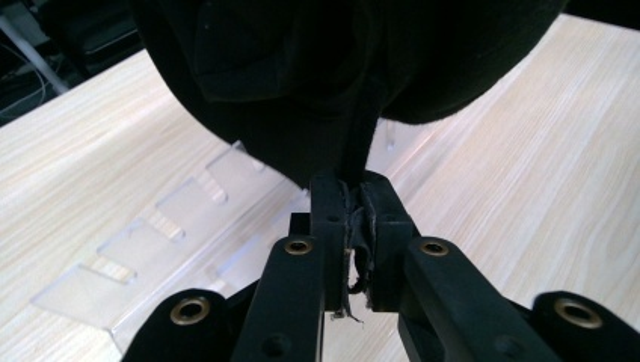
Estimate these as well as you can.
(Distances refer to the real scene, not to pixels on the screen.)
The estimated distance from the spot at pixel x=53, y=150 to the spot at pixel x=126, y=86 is 11cm.
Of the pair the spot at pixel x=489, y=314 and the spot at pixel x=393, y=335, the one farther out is the spot at pixel x=393, y=335.
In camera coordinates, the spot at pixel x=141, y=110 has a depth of 36cm.
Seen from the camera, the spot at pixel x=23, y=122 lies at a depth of 37cm.
